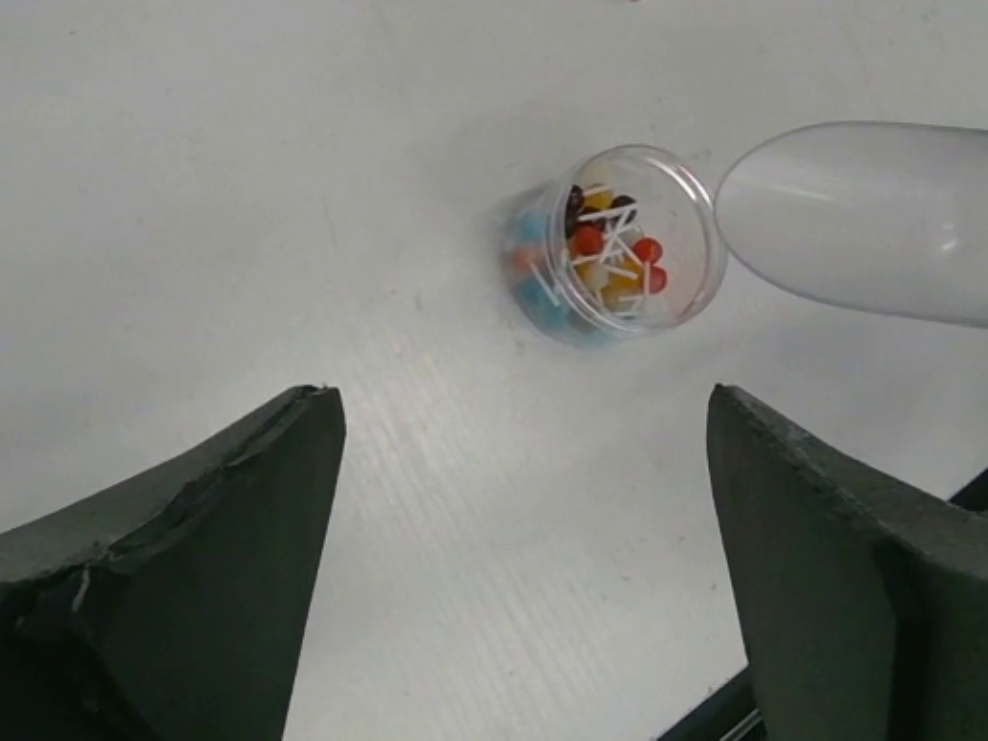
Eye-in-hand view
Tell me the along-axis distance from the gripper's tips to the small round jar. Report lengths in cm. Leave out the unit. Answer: 18.7
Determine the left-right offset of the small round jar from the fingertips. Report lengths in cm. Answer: right 4.1
